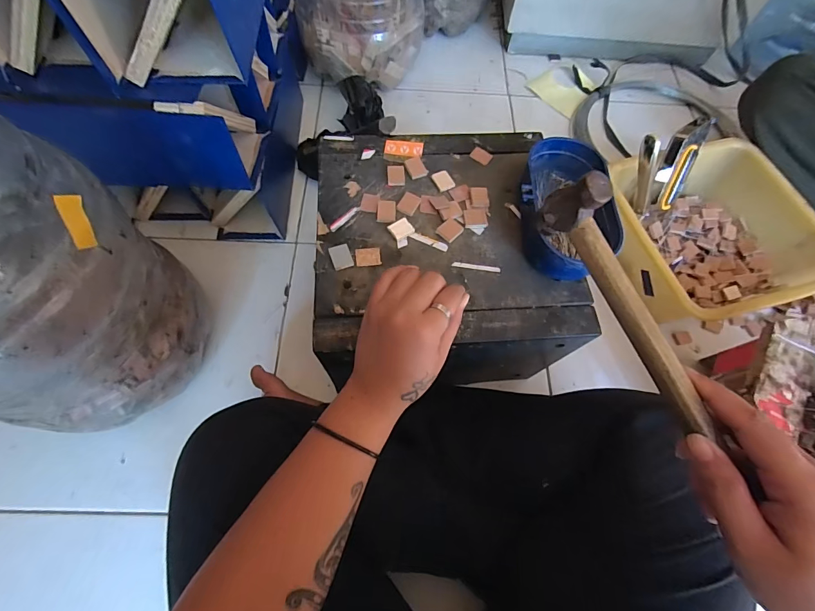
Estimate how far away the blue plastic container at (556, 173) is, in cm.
39.0
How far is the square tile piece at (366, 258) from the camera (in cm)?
38.3
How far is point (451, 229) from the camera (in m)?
0.398
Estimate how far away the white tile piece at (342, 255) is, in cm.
38.0
